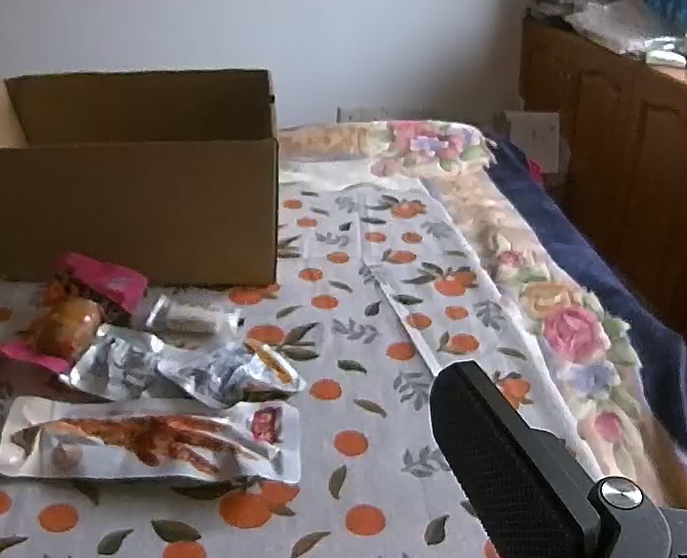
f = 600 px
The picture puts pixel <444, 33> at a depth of 221.4 centimetres.
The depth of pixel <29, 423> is 31.9 centimetres.
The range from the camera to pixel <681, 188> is 145.3 centimetres.
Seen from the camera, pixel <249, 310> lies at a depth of 45.7 centimetres.
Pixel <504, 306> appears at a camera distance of 48.0 centimetres.
